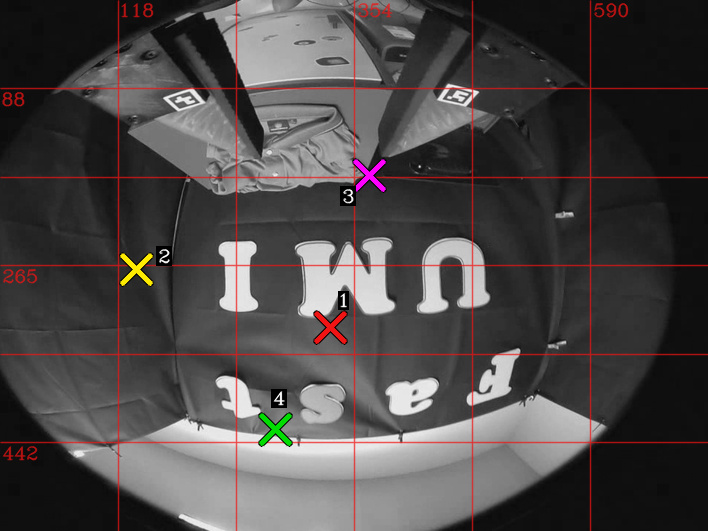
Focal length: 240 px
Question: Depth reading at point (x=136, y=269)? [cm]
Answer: 59.5 cm.

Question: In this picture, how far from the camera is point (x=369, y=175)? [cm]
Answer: 85.1 cm.

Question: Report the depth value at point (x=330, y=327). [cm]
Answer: 87.5 cm.

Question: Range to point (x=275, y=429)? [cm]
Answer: 85.5 cm.

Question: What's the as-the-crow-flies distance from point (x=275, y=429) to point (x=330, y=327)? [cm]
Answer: 69.4 cm.

